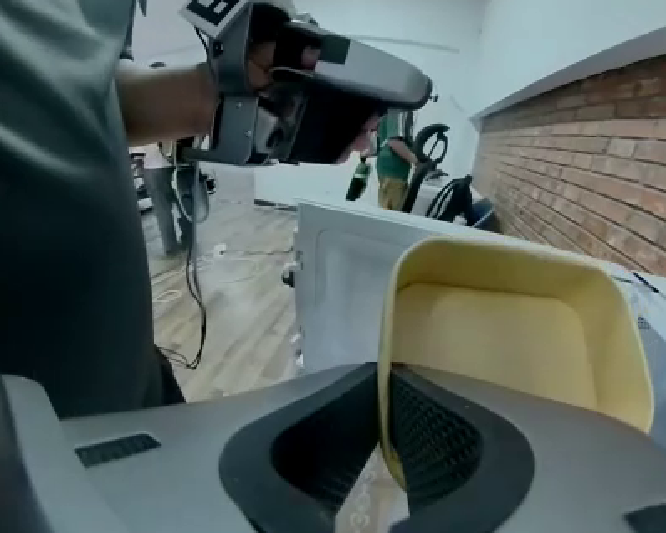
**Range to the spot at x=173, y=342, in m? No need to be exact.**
About 1.23 meters from the camera.

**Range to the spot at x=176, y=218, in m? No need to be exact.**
About 1.88 meters from the camera.

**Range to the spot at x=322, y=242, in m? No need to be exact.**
About 0.25 meters from the camera.

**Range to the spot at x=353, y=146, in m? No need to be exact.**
About 0.19 meters from the camera.

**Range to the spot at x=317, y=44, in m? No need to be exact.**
About 0.13 meters from the camera.

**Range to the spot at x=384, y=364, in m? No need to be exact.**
About 0.11 meters from the camera.

